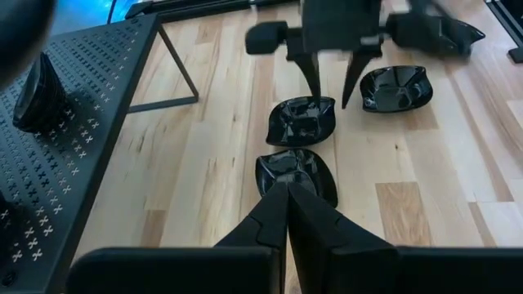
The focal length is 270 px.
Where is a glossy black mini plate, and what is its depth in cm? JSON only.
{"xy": [395, 86], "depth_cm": 36.1}
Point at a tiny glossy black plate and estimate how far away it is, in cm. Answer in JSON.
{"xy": [295, 166], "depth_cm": 32.3}
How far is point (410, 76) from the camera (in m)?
0.362
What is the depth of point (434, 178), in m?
0.305
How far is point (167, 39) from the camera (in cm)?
36.8
